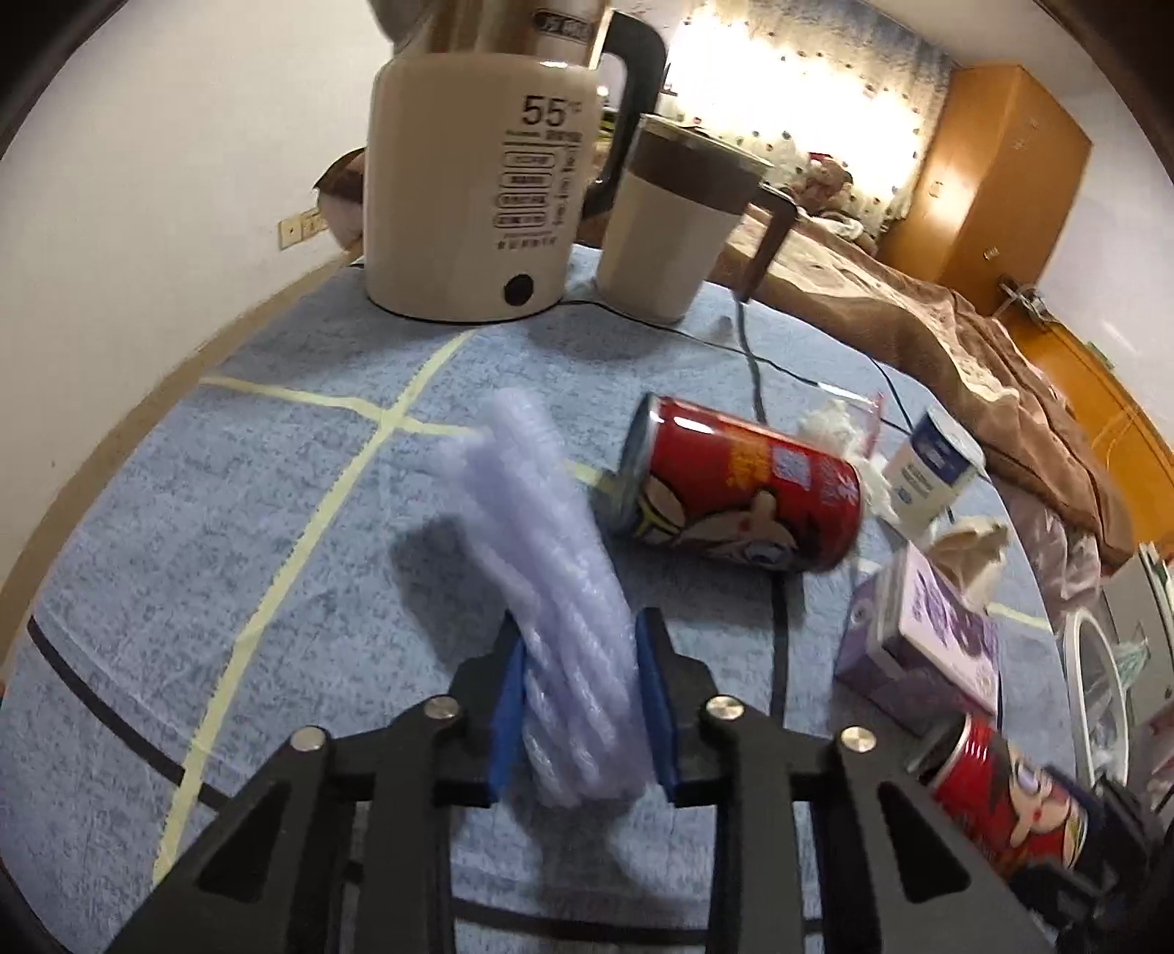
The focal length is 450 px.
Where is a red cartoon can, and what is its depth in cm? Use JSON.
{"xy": [706, 481], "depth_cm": 13.2}
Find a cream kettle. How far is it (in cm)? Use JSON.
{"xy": [434, 223], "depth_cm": 19.3}
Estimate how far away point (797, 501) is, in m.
0.134
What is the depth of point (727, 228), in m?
0.234
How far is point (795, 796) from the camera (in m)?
0.063
